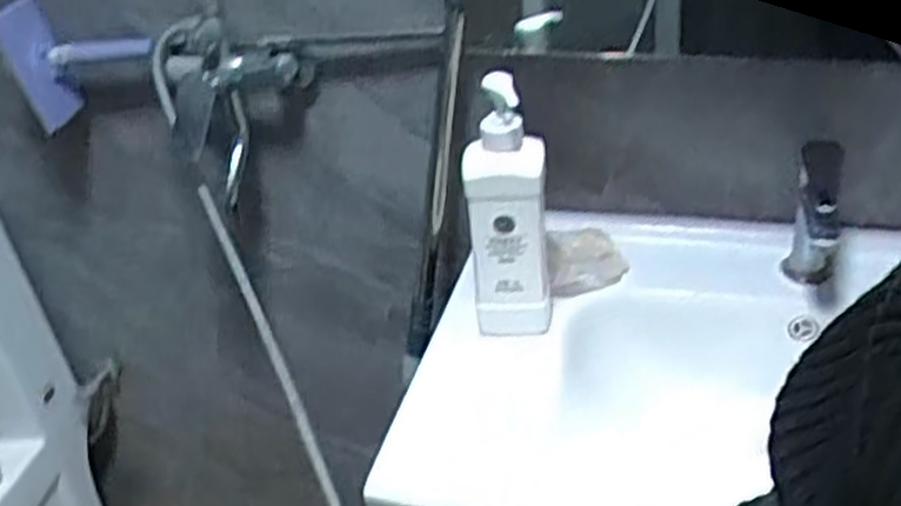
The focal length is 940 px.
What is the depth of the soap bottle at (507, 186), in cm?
99.3
